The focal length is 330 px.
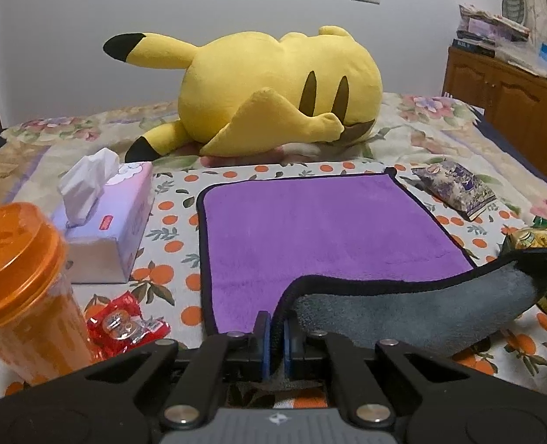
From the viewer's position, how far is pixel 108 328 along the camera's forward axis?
8.86 inches

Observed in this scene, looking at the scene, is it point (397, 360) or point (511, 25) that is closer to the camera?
point (397, 360)

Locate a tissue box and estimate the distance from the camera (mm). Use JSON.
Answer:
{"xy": [111, 229], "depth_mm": 263}

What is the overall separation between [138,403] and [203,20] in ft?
5.350

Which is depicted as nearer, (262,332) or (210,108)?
(262,332)

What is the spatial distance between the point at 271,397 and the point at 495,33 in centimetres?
195.6

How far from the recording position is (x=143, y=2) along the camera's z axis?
3.875ft

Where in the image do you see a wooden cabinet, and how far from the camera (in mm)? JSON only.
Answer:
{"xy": [538, 116], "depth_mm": 1028}

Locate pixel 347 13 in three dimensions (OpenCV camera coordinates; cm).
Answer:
(37.2, -108.4, 139.0)

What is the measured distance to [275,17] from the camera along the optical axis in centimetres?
136.2

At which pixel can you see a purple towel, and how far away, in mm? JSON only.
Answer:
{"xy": [320, 229], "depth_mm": 360}

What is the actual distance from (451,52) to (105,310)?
2076 mm

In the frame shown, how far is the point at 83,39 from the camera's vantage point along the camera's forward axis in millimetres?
1202

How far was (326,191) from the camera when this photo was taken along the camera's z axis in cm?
43.6

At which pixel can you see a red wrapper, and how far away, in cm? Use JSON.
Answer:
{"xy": [124, 325], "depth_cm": 23.1}

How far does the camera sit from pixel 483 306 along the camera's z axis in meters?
0.205

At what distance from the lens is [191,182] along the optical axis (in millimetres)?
452

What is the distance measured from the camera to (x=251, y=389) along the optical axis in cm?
20.6

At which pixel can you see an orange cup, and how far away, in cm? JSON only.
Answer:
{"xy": [11, 290], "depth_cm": 10.8}

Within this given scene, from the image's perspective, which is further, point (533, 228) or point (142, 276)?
point (533, 228)

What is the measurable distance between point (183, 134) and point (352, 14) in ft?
4.412

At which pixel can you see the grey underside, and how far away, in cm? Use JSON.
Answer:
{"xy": [408, 312], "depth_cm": 18.7}

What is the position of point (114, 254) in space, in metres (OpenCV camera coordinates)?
(-0.142, 0.027, 0.264)
